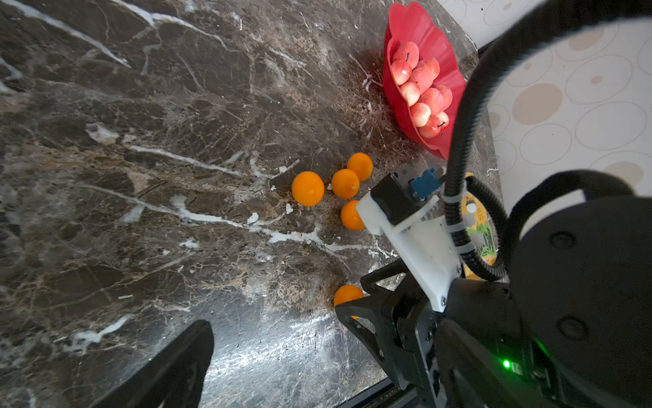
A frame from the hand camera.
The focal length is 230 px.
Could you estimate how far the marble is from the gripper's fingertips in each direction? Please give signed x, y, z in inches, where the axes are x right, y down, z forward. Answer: -4.9, -4.9, 3.6
